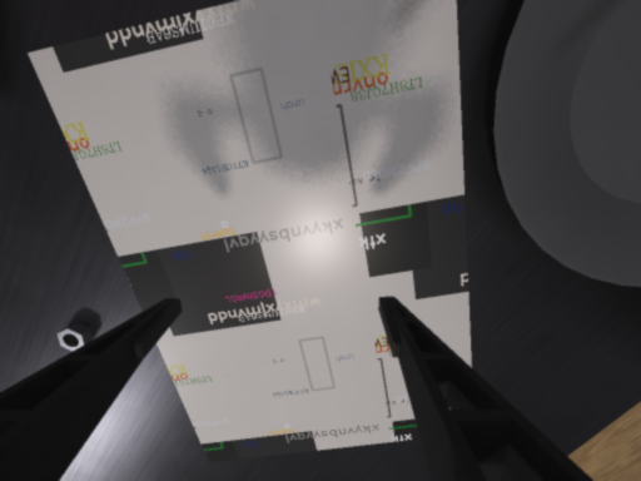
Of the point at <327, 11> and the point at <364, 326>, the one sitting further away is the point at <364, 326>.
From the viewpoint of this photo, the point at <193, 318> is 212 millimeters away.
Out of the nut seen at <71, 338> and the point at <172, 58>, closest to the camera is the point at <172, 58>.
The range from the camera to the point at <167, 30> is 155 millimeters.
